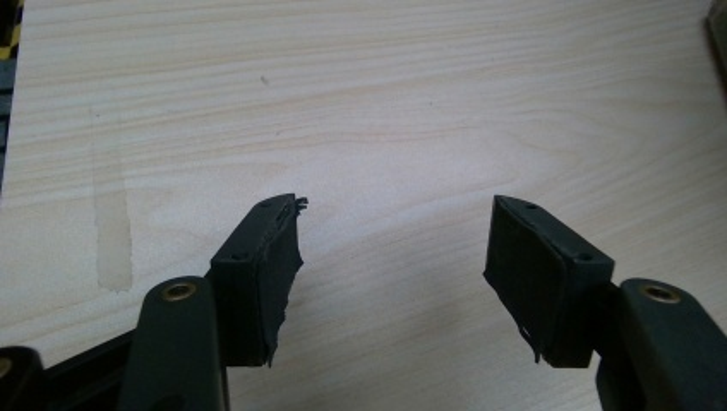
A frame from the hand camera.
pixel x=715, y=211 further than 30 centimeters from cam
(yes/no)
No.

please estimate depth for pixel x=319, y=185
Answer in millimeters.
Around 133 millimeters.

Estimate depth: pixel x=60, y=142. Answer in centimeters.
Around 13.1 centimeters.

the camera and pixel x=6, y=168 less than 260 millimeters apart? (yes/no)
Yes.

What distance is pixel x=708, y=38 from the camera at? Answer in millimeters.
Around 207 millimeters.

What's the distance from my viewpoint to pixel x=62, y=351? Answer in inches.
Around 3.9 inches.

